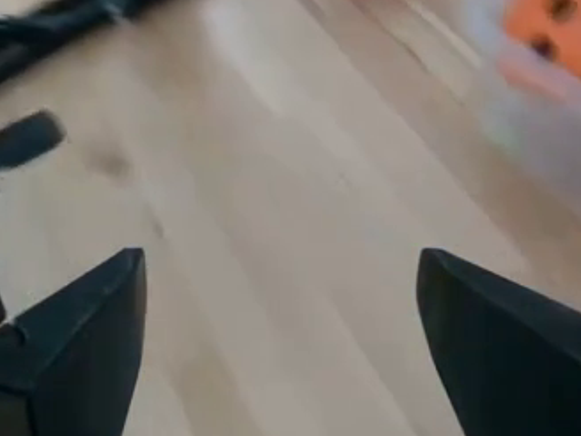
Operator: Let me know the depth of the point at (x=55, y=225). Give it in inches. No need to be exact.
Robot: Roughly 21in
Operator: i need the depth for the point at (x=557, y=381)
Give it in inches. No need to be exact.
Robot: Roughly 3in
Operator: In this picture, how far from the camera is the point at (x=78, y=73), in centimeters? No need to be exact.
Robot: Roughly 62cm
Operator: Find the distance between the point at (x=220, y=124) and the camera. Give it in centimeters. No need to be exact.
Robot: Roughly 55cm
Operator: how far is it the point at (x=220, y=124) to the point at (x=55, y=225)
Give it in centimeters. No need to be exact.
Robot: Roughly 19cm
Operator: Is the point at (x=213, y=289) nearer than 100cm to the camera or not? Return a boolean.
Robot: True
